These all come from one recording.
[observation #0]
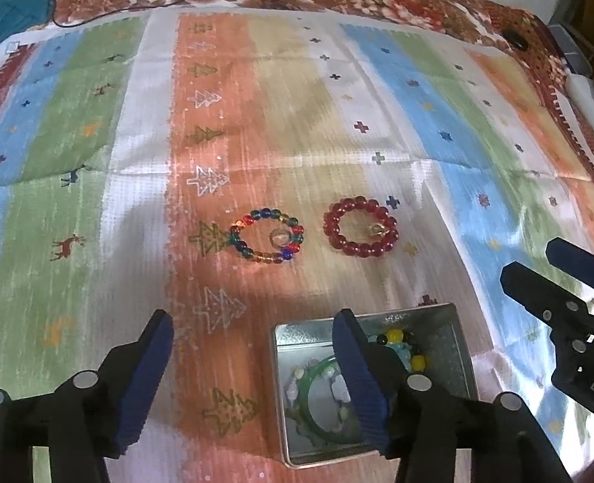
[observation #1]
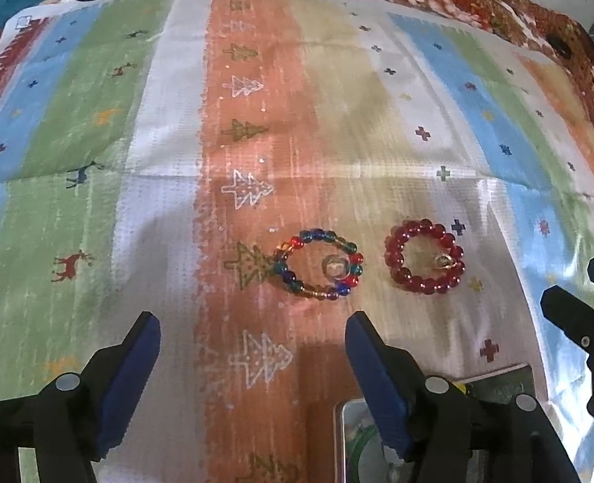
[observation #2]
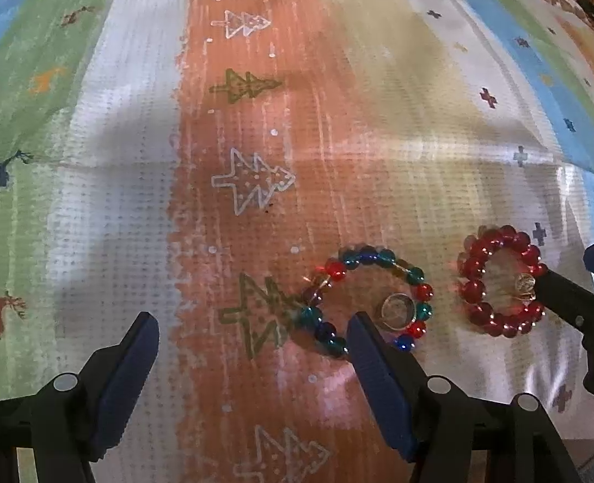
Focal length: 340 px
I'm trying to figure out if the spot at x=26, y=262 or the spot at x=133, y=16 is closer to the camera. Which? That would be the spot at x=26, y=262.
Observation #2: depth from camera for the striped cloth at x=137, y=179 Around 152 mm.
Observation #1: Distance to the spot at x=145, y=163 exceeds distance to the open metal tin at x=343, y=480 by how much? Depth difference is 128 mm.
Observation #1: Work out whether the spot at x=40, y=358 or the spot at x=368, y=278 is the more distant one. It would be the spot at x=368, y=278.
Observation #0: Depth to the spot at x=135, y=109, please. The camera is 349 mm from the spot at x=135, y=109.
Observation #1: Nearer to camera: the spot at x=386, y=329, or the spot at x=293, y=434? Should be the spot at x=293, y=434.
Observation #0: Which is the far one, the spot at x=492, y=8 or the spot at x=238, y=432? I think the spot at x=492, y=8.
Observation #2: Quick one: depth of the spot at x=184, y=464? Close to 112 mm.
